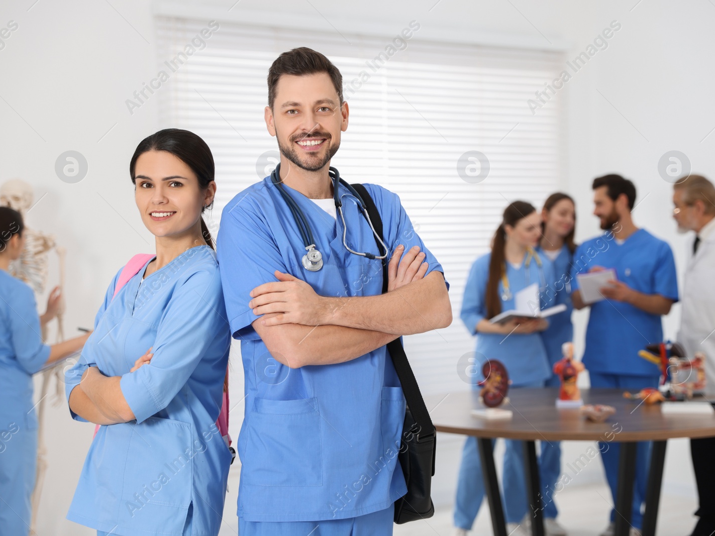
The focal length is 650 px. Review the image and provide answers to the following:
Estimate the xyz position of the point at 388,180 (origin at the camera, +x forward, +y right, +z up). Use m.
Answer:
(3.92, 0.19, 0.53)

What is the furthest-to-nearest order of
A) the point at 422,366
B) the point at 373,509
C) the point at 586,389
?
the point at 422,366 → the point at 586,389 → the point at 373,509

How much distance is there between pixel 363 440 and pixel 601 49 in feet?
13.1

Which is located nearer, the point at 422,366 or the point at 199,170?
the point at 199,170

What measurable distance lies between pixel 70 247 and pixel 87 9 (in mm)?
1230

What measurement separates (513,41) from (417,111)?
882 mm

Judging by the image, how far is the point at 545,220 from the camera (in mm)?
3606

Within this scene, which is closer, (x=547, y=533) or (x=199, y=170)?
(x=199, y=170)

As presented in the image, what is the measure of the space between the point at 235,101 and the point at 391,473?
2704 millimetres

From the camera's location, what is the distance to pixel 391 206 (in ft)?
5.35

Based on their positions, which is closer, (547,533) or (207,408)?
(207,408)

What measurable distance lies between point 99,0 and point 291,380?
284cm

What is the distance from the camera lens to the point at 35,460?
2747 mm

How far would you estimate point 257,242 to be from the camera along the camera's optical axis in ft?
4.58

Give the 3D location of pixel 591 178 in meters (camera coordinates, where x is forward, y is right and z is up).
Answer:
(4.53, 1.64, 0.63)

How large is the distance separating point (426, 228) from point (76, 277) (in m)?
2.01

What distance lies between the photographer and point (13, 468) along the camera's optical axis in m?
2.65

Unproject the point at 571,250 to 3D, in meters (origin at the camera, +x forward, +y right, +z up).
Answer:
(3.59, 1.19, 0.10)

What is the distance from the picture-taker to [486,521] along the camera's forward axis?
3682mm

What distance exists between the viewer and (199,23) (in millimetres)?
3534

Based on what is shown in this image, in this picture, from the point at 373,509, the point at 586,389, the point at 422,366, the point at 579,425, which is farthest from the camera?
the point at 422,366

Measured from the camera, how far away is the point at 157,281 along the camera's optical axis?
4.70 feet

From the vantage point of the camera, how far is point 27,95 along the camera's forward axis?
3.25 m
